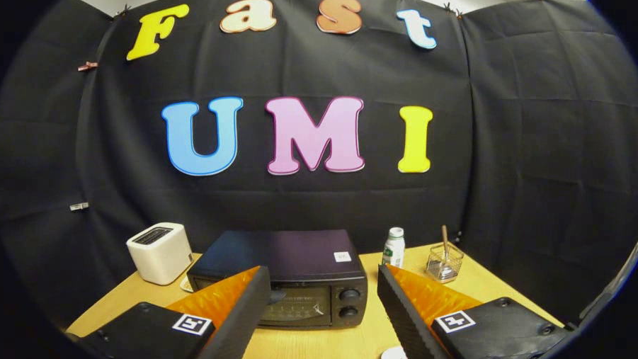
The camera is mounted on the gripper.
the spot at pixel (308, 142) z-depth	0.823 m
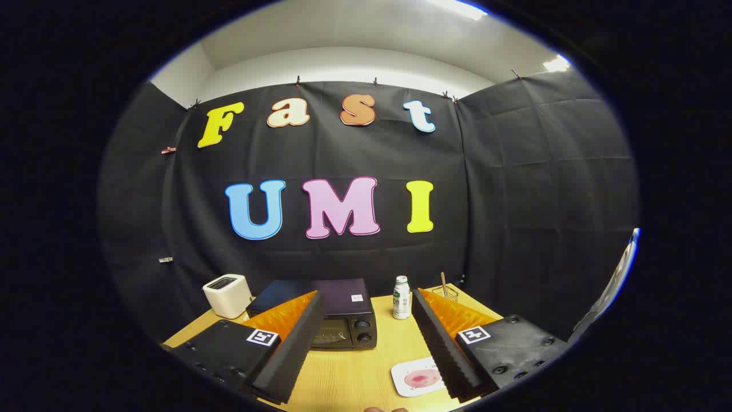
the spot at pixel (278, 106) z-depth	0.811 m
